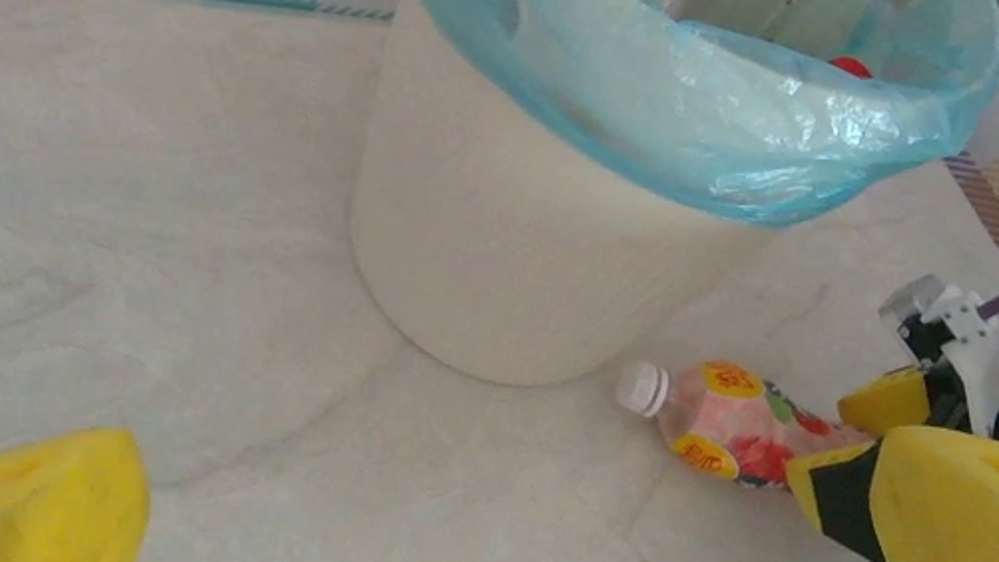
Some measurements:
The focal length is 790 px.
Hey, the place where the bottle near (x=724, y=419) is: how would the white cap near (x=645, y=381) have to move to get there, in the camera's left/right, up/down and forward/back?
4.6 centimetres to the right / 2.1 centimetres down / 0.6 centimetres back
Quick check: is the white cap near (x=645, y=381) narrow enough for fingers that open to 4 centimetres? (Y/N)
Y
